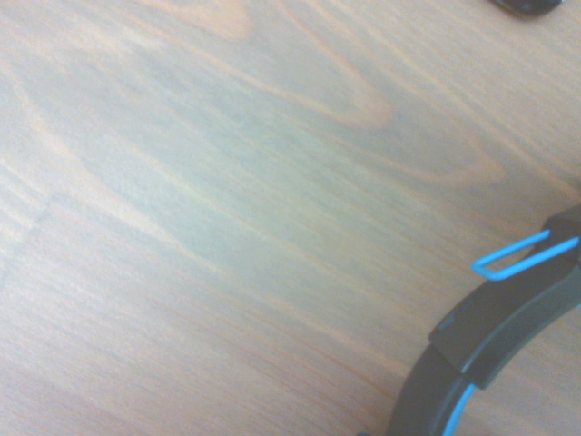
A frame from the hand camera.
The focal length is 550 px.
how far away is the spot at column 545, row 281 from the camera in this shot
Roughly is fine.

12 cm

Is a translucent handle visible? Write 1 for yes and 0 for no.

0

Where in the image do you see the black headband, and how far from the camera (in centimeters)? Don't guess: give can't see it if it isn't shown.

column 495, row 331, 12 cm

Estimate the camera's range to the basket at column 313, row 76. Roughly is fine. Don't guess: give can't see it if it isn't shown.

can't see it

